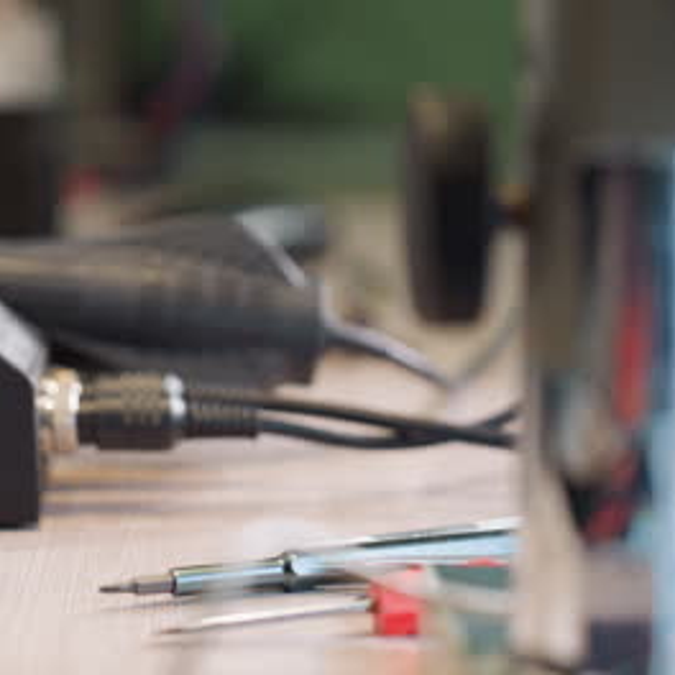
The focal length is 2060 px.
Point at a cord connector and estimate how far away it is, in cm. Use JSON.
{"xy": [154, 415], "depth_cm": 54.6}
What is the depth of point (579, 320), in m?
0.388
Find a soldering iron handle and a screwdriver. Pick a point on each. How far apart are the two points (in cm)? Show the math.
Soldering iron handle: pixel (37, 282), depth ≈ 58.5 cm
Screwdriver: pixel (331, 558), depth ≈ 47.6 cm
Difference in the image plane ≈ 9.8 cm
Depth difference = 58.5 - 47.6 = 10.9 cm
Straight-line distance = √(difference in the image plane² + depth difference²) = √(9.8² + 10.9²) = 14.7 cm
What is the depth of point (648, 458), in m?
0.392
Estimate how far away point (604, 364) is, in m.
0.389
